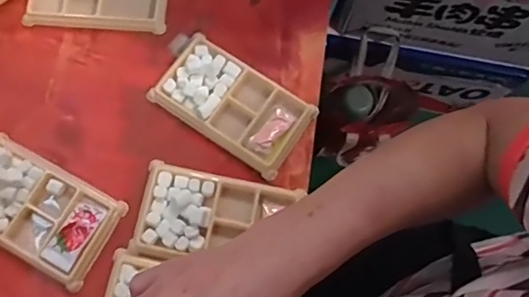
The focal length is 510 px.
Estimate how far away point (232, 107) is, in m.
0.458
